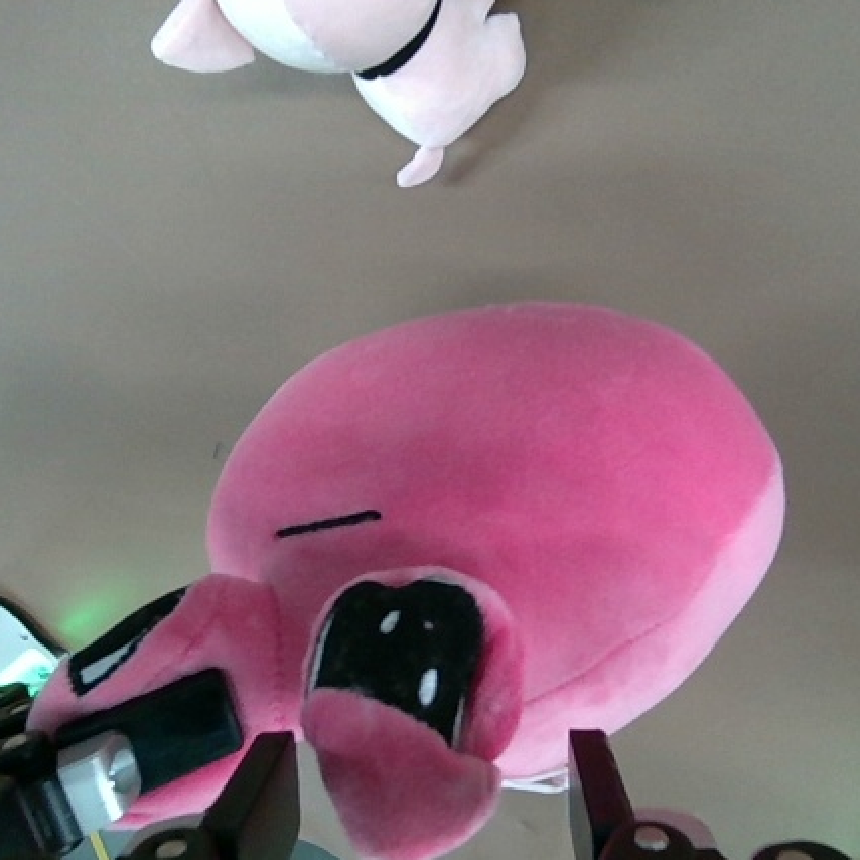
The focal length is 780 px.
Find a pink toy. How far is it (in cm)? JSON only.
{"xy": [492, 522], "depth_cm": 16.9}
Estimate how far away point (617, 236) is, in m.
0.48
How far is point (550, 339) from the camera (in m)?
0.20
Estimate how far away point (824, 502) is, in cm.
50.5
